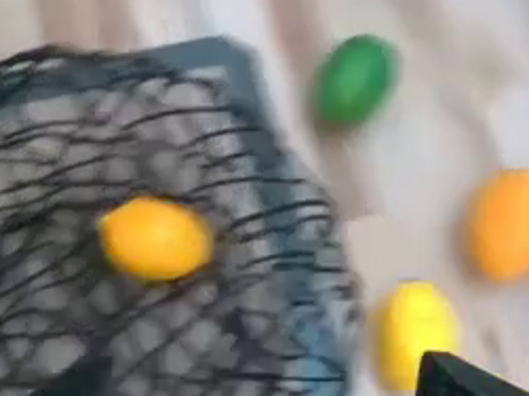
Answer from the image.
Query: For the yellow fruit near (x=157, y=234), is its width over 4 centimetres? Return a boolean.
Result: true
